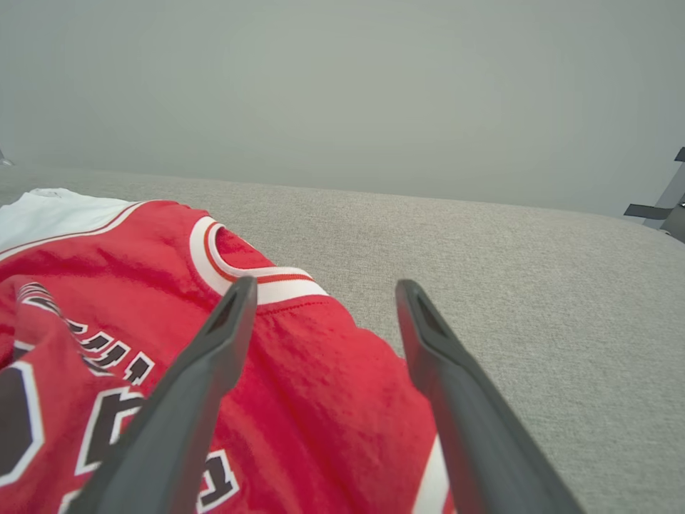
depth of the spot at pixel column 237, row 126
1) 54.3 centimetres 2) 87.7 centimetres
1

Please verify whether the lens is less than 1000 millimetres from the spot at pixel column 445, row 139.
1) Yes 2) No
1

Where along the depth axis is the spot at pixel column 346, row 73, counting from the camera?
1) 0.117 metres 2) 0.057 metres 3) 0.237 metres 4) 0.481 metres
4

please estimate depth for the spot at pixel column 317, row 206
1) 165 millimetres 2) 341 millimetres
2

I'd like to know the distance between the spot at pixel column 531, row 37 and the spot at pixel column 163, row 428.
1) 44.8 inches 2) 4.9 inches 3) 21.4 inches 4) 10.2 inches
3

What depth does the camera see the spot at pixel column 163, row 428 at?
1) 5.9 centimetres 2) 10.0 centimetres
1

